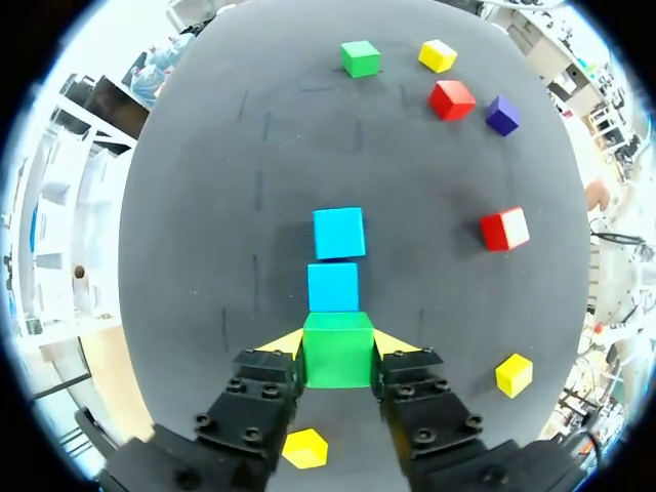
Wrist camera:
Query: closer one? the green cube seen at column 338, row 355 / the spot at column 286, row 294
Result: The green cube seen at column 338, row 355.
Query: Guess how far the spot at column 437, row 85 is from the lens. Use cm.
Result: About 13.8 cm.
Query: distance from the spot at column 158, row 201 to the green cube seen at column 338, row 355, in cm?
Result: About 22.9 cm.
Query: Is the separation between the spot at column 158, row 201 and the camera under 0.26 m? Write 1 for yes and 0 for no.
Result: 1
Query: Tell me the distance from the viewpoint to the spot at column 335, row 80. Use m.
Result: About 0.168 m.
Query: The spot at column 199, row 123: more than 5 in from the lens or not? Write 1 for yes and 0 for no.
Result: 1
